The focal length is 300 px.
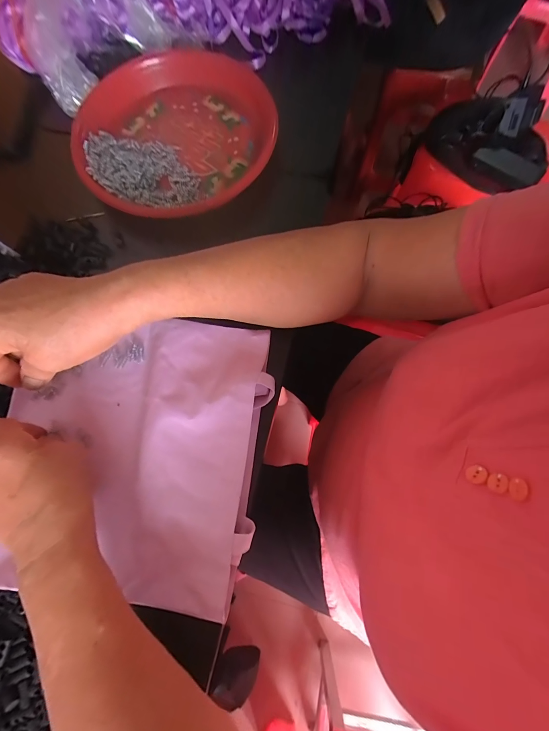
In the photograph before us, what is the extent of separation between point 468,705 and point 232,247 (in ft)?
1.06

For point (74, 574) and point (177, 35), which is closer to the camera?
point (74, 574)

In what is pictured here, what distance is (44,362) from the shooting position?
21.8 centimetres

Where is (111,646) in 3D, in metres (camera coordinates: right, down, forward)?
(-0.102, 0.177, 0.184)

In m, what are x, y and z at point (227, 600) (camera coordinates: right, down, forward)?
(-0.038, 0.193, 0.238)

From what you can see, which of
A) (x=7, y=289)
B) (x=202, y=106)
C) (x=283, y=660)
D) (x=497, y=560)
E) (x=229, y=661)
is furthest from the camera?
(x=283, y=660)

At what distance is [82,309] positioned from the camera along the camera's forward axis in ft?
0.71

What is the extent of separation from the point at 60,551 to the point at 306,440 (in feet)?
2.84

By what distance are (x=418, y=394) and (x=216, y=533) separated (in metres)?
0.20

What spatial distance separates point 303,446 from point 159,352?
795mm

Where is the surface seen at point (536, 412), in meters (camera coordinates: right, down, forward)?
(0.149, 0.027, 0.164)

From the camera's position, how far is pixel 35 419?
302mm

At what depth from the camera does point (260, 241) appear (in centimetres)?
26.5

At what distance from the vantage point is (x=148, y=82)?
0.38 metres

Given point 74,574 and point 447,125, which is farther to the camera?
point 447,125

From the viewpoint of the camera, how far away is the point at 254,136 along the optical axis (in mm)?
378

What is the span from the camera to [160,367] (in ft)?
0.99

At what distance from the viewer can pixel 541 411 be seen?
16.1 centimetres

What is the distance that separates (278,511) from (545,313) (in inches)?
15.29

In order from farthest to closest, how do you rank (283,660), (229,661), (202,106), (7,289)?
(283,660) → (229,661) → (202,106) → (7,289)

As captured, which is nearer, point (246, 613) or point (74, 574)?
point (74, 574)

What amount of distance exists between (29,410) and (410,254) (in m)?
0.38

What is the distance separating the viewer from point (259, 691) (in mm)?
810
